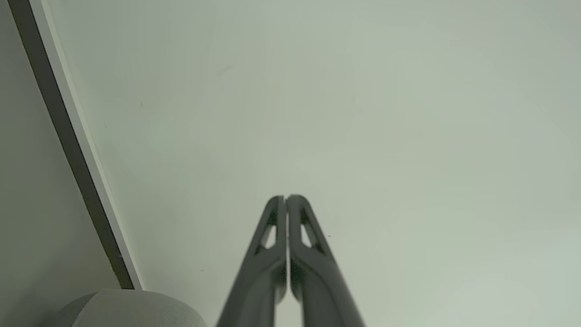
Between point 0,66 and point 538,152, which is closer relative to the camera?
point 0,66

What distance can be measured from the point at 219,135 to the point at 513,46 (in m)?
0.562

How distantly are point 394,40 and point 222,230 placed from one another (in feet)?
1.847

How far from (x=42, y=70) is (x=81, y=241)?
15.56 inches

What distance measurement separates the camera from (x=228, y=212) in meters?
0.768

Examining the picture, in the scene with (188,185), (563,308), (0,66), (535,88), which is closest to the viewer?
(0,66)

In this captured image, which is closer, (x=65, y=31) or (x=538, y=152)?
(x=65, y=31)

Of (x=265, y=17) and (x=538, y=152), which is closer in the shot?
(x=265, y=17)

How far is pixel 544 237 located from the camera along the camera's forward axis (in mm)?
779

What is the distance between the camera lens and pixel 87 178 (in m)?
0.718

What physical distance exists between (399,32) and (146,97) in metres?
0.481

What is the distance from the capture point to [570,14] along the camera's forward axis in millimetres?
542

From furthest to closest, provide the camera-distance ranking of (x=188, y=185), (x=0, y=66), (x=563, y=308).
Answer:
1. (x=563, y=308)
2. (x=188, y=185)
3. (x=0, y=66)

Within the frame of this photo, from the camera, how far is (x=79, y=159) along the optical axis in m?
0.695

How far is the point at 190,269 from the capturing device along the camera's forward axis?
872 mm

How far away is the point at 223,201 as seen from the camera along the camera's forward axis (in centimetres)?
75.1

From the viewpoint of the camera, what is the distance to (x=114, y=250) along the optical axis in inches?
32.84

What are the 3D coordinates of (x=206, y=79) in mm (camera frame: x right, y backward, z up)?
(-158, -608, 158)

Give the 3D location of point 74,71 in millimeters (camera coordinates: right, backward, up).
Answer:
(-413, -604, 176)

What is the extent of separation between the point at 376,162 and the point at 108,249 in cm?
72.1

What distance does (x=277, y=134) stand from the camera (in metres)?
0.665

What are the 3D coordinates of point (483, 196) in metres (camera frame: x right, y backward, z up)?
(0.434, -0.729, -0.075)

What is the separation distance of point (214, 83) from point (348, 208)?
406mm
